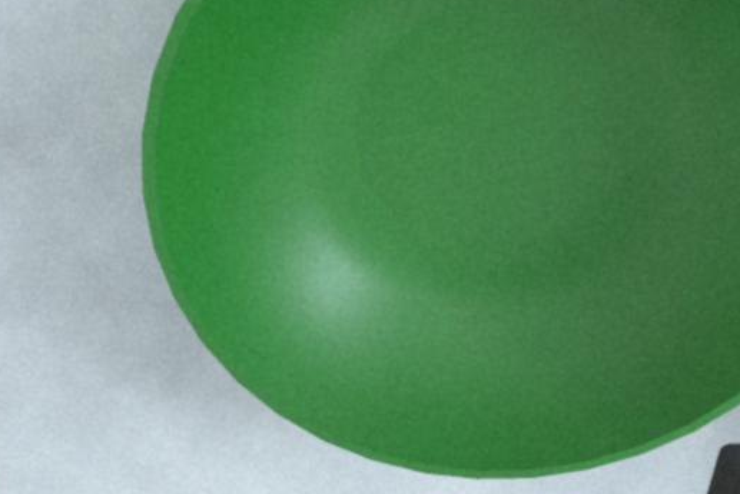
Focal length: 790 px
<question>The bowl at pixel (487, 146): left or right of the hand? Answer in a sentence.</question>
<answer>Horizontally, the bowl at pixel (487, 146) is offset from the gripper to the right.</answer>
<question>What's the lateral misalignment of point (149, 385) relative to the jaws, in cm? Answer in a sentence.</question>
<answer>Centering the tool tip on point (149, 385) calls for a sideways translation of 6.6 centimetres to the left.</answer>
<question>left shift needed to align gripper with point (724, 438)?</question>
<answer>no</answer>
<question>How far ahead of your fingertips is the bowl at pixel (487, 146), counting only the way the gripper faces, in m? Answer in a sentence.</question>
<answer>Ignoring sideways offset, the bowl at pixel (487, 146) is ahead of the fingertips along the gripper's axis by 0.116 metres.</answer>
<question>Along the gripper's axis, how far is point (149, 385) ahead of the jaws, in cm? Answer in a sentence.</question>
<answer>Along the tool axis, point (149, 385) sits beyond the tool tip by 12.1 centimetres.</answer>
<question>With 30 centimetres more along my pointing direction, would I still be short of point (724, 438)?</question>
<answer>no</answer>
